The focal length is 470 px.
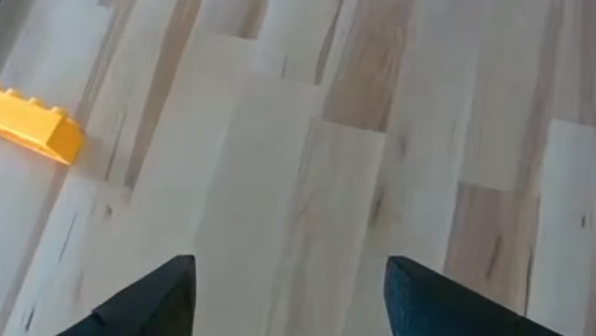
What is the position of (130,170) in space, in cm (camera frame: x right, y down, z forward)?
(-10.0, 0.2, 27.1)

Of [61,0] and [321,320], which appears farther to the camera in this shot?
[61,0]

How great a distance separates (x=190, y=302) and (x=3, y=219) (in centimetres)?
22.5

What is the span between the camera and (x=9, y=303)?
0.798ft

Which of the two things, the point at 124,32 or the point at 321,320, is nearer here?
the point at 321,320

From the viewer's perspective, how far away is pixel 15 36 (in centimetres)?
30.3

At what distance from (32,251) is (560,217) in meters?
0.29

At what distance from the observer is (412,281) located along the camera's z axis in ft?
0.30

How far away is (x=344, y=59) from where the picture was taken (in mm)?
296

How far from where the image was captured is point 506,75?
29.2 centimetres

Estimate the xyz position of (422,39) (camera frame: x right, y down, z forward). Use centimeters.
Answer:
(7.6, -7.8, 30.1)

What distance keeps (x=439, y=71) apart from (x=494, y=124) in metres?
0.04

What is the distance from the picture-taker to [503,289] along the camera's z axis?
0.25 meters

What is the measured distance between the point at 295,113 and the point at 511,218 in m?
0.13

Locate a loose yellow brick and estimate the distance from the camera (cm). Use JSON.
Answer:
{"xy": [20, 123], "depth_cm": 24.7}

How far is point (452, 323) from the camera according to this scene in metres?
0.08

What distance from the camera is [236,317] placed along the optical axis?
0.24 meters

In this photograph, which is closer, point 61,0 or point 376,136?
point 376,136
